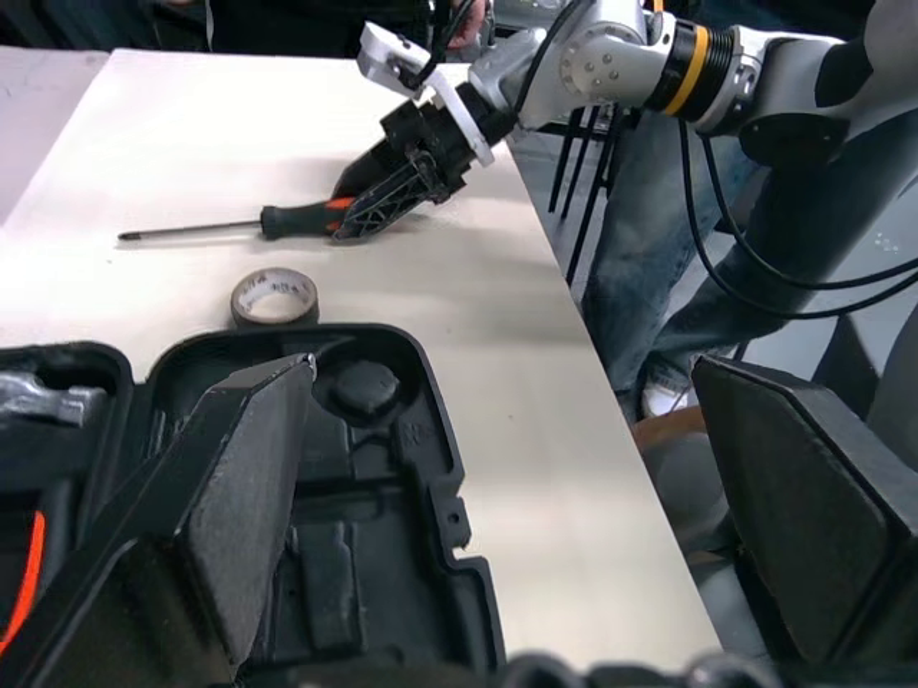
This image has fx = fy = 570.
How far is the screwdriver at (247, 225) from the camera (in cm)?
36.0
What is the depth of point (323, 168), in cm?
43.3
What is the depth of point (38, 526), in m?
0.22
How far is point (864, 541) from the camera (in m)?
0.06
